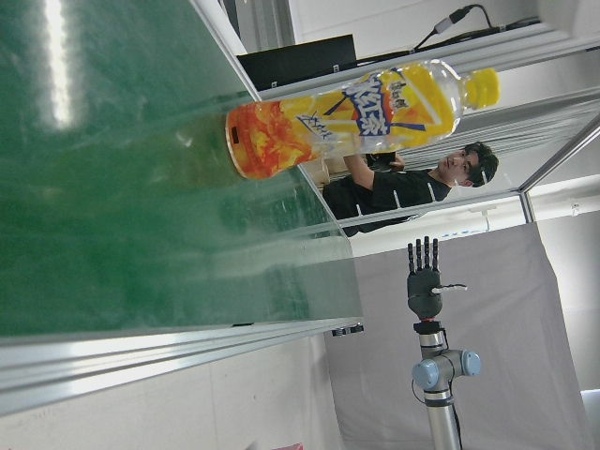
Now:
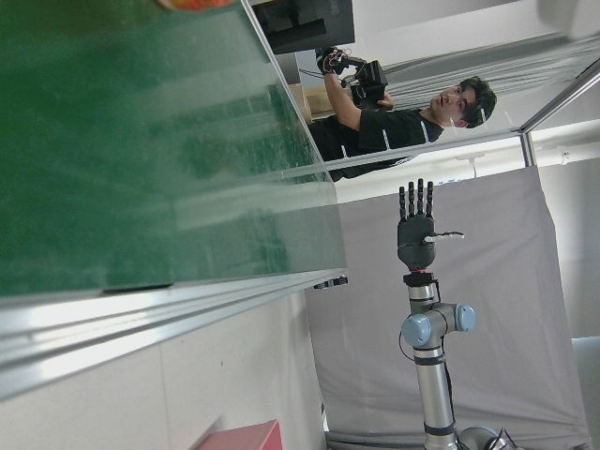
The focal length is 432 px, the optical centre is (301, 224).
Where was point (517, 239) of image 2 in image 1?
[521, 290]
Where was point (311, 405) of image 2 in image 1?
[331, 445]
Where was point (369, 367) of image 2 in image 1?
[386, 413]
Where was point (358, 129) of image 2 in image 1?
[372, 189]
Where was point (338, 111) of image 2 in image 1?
[354, 172]
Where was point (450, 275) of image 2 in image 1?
[461, 323]
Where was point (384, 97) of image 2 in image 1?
[396, 159]
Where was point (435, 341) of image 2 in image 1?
[443, 384]
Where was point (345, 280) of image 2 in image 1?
[361, 328]
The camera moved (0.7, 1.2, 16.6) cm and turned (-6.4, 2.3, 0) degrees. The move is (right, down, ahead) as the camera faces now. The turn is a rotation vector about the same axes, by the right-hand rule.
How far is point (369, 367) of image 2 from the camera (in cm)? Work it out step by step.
In image 1: (386, 413)
Lens distortion: small
With the camera's turn undone = (386, 413) rotated by (6.4, -2.3, 0) degrees = (365, 357)
Disparity in y = 357 - 367 = -10 px
Pixels from centre = 357 - 224 = 133 px
Depth = (focal length × move down - pixels from centre × move ahead) / disparity = (432 × 1.2 - 133 × 16.6) / (-10) = (518.4 - 2207.8) / (-10) = -1689.4 / (-10) = 168.9 cm
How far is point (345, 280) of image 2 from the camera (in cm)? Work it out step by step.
In image 1: (361, 328)
Lens distortion: small
With the camera's turn undone = (361, 328) rotated by (6.4, -2.3, 0) degrees = (342, 278)
Disparity in x = 342 - 345 = -3 px, too small to triangulate
Estimated depth ≈ 141.8 cm
